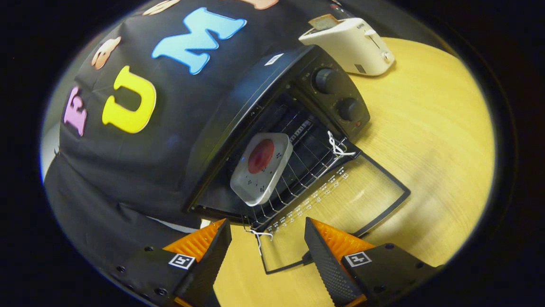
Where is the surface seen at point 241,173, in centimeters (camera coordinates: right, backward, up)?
(-7.0, -34.2, -5.2)

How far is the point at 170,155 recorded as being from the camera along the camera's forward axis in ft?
1.875

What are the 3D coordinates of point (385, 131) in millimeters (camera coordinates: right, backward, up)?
(209, -222, 49)

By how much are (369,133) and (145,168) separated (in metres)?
0.863

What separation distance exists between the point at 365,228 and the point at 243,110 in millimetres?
241

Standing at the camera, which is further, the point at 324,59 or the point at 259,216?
the point at 259,216

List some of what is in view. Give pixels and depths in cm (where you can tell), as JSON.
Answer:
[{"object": "wire rack", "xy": [309, 167]}, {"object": "wooden table", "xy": [436, 141]}, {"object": "white pop-up toaster", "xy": [351, 43]}, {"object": "black toaster oven", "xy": [265, 103], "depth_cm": 15.2}, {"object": "white square plate", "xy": [262, 169], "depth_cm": 29.8}]

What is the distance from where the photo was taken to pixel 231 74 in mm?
507

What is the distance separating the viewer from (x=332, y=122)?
0.196 meters

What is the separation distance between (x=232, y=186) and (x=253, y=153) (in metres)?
0.100

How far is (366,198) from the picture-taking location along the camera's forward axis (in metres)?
0.191

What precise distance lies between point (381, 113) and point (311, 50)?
8.41 inches

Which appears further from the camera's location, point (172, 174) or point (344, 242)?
point (172, 174)

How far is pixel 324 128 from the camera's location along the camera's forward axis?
21.7 cm

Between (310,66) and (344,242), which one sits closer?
(344,242)

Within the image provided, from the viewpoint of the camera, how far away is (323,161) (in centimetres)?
23.2

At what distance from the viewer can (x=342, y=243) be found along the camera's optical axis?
8.6 centimetres

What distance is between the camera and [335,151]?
212mm
